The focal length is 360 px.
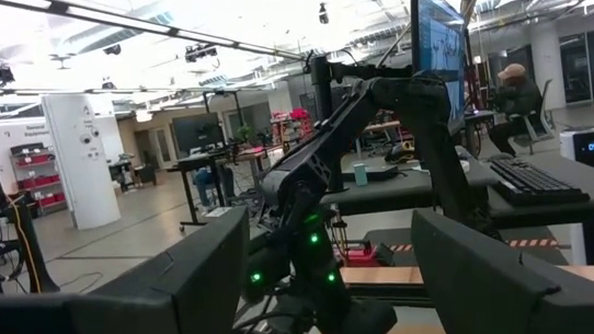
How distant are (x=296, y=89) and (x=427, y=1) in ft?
15.003

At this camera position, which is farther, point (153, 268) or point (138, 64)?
point (138, 64)

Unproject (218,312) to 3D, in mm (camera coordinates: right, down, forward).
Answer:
(-18, 33, 81)

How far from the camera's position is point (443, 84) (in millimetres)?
490

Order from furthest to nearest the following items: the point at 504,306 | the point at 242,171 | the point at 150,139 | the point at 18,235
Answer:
the point at 150,139 → the point at 242,171 → the point at 18,235 → the point at 504,306

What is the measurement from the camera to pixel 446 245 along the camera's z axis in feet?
0.283

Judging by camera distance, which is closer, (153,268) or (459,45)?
(153,268)

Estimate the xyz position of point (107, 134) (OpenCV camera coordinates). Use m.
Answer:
(-2.946, -0.514, 5.516)

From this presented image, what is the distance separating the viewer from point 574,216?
80.6 centimetres

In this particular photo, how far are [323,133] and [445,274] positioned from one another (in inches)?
14.97

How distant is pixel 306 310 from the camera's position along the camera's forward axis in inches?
16.38

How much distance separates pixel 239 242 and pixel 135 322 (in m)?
0.048

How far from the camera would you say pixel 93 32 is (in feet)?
14.957

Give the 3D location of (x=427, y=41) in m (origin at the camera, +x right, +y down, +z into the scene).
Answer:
(0.320, -0.309, 0.856)

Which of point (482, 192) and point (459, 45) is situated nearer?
point (482, 192)

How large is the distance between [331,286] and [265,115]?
17.001 ft

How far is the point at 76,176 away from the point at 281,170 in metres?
5.478

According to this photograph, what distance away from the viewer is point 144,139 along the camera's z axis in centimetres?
594.8

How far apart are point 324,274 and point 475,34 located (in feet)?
17.894

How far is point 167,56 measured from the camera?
5.228 m

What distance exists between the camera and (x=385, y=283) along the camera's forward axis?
729mm

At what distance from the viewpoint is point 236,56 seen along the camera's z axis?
5302 mm

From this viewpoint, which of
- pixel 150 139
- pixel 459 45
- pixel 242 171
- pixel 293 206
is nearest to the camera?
pixel 293 206
